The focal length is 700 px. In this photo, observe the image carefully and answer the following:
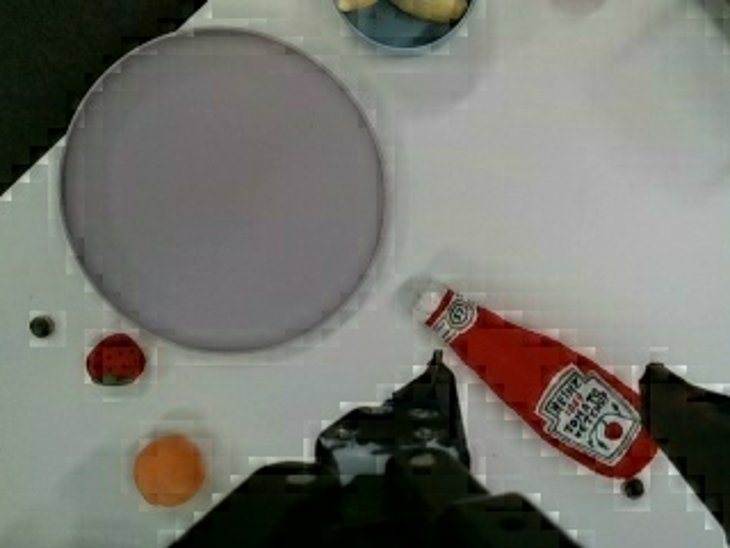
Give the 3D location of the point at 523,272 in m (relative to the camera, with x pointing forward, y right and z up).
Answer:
(0.571, 0.130, 0.001)

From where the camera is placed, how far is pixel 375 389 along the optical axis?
1.887 ft

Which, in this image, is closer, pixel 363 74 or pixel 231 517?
pixel 231 517

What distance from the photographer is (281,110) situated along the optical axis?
56.4 cm

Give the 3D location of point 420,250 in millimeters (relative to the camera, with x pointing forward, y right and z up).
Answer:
(578, 46, 20)

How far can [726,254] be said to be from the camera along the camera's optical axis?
0.562 metres

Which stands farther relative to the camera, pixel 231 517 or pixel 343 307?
pixel 343 307

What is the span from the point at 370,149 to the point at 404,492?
483mm

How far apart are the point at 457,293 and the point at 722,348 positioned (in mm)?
222

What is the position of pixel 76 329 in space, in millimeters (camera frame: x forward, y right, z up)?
(592, -233, -45)

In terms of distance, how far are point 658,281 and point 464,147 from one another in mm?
194

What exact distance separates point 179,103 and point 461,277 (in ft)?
0.853

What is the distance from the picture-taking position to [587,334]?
0.567 meters

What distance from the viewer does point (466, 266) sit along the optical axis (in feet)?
1.882

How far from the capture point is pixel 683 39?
57.0 cm

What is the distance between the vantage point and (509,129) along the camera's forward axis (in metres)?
0.575

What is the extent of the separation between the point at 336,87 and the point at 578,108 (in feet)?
0.655

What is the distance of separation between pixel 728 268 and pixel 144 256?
47.0cm

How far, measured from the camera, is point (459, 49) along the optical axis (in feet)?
1.895

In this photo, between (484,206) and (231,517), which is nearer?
(231,517)

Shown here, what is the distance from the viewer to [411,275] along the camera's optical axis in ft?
1.895
